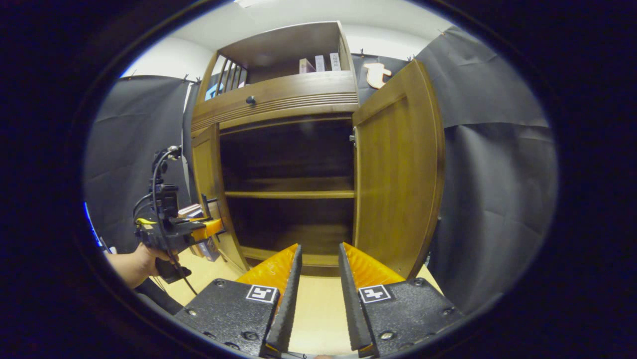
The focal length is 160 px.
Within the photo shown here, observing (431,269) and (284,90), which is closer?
(284,90)

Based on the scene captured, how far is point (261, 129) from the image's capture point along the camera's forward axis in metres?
0.421

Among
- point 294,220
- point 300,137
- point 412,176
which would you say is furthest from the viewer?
point 294,220

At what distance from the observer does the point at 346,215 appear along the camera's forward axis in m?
0.749

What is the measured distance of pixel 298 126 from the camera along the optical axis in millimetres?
437

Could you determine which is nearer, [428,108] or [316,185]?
[428,108]

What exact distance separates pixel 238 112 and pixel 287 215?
1.964 feet

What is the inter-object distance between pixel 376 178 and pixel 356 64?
117.5 cm

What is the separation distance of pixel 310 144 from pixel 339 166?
167 millimetres

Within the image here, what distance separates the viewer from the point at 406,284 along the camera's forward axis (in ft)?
0.201

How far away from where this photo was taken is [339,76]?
1.100ft

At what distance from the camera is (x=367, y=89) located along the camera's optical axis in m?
0.875

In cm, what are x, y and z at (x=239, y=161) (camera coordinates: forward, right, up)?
(70.9, -39.2, 11.9)

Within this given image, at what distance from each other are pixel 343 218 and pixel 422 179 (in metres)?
0.661

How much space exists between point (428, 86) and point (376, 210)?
0.228 metres

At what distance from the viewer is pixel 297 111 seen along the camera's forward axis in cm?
36.2

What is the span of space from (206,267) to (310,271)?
47.8 cm

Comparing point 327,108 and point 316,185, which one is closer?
point 327,108

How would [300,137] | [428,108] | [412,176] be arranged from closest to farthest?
[428,108] < [412,176] < [300,137]

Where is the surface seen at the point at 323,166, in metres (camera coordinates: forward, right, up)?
(0.701, 0.017, 0.085)

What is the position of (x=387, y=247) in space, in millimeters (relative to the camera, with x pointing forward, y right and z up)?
(202, 100, -106)

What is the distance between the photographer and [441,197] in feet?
0.344

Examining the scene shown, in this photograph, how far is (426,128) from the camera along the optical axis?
0.106 meters
